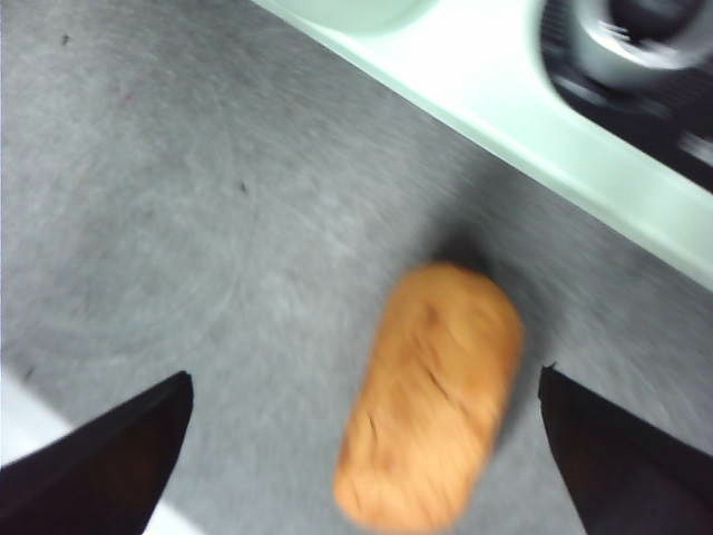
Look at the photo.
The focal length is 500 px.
(1) The gripper should point straight at the orange-brown potato. How far must it move in each in-plane direction?
Solution: Correction is 1.9 centimeters right and 2.5 centimeters down.
(2) How far forward until the jaws are level with the orange-brown potato?
Solution: That'd be 2.6 centimeters.
